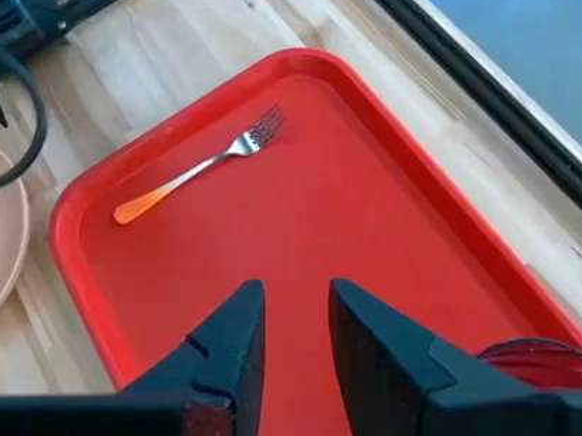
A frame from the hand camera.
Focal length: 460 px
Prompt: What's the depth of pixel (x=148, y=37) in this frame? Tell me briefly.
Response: 54.0 cm or so.

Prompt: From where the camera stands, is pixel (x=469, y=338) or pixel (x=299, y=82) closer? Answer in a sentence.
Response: Pixel (x=469, y=338) sits closer.

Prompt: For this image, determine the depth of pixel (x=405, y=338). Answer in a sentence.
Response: Pixel (x=405, y=338) sits about 7.7 cm away.

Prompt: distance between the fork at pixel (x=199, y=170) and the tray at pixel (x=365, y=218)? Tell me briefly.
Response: ~17.3 cm

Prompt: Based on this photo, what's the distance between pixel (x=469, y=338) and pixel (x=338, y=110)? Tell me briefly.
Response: Looks like 25.1 cm.

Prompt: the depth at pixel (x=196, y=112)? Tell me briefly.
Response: Maybe 48.1 cm.

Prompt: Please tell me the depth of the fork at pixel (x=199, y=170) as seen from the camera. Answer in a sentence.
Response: That's 47.5 cm.

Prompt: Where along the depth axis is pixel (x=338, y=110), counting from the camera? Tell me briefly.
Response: About 48.9 cm.

